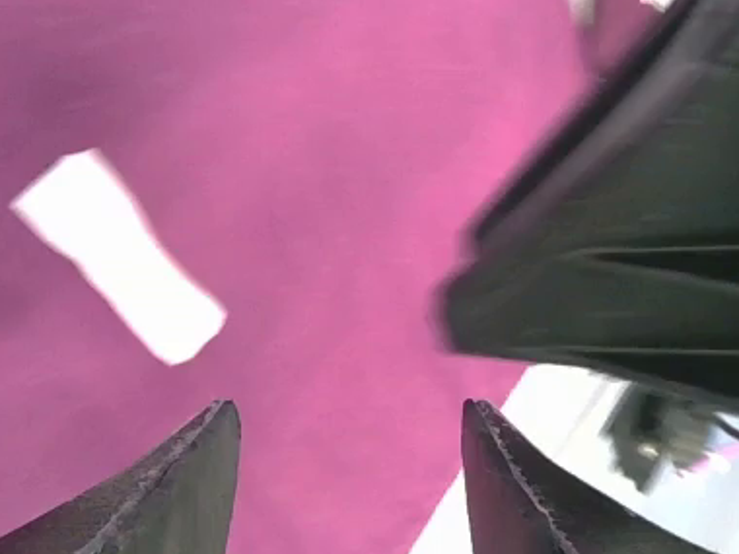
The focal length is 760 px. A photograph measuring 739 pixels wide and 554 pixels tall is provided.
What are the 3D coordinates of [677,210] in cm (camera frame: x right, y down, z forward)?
(4.6, -1.0, 11.2)

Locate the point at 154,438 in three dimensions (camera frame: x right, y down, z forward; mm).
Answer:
(-69, 52, 245)

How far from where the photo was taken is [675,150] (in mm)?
106

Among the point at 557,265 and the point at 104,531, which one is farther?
the point at 557,265

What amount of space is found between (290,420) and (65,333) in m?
0.10

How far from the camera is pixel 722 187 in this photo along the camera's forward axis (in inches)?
4.21

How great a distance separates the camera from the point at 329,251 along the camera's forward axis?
0.962ft

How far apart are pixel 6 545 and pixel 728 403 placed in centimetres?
10.5

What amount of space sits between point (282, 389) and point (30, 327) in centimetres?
9.6

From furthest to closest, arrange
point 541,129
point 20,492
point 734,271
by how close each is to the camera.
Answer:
point 541,129 → point 20,492 → point 734,271

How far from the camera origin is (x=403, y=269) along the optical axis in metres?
0.32

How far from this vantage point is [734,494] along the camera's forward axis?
650 mm

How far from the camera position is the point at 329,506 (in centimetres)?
30.3

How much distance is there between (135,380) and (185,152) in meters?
0.07

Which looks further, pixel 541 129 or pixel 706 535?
pixel 706 535

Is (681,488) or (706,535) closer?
(681,488)

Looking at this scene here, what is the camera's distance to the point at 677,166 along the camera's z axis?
0.353 feet

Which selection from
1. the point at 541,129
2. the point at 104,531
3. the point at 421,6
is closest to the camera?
the point at 104,531

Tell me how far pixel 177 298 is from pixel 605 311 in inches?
6.16

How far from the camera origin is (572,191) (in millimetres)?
117

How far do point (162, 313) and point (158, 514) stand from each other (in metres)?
0.16

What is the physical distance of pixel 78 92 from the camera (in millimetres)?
220

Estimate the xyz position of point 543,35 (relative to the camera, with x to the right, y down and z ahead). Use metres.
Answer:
(0.089, -0.122, 0.383)
